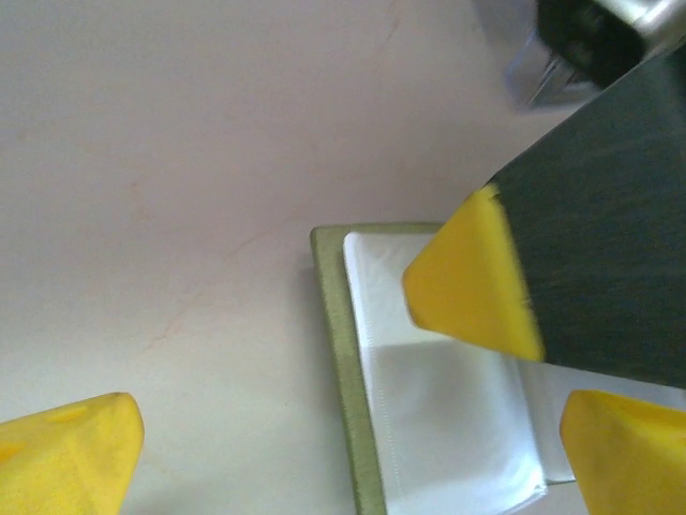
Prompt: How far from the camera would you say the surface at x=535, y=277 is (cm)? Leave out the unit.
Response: 7.6

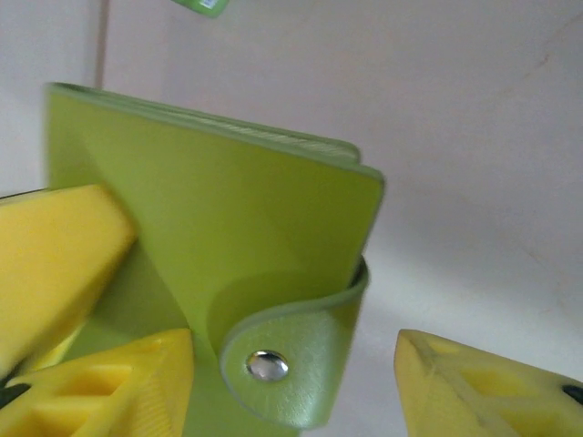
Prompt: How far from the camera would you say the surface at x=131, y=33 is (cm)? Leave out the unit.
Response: 46.7

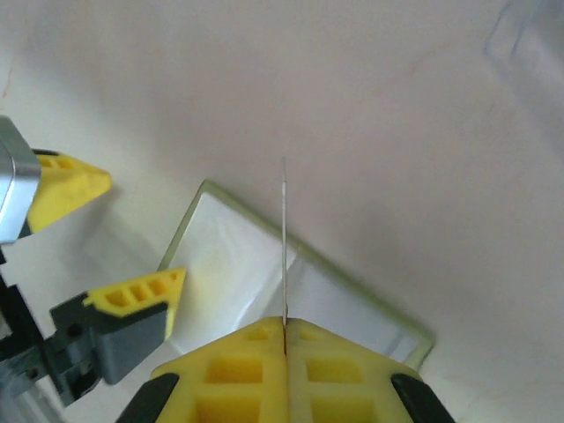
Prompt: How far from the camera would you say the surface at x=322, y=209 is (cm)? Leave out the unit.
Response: 19.8

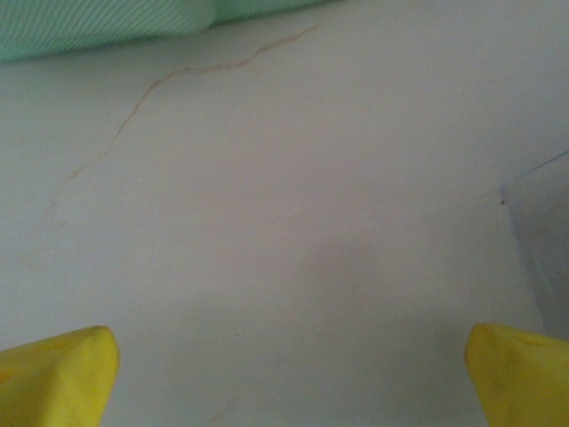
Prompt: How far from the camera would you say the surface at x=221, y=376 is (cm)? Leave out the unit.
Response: 12.1

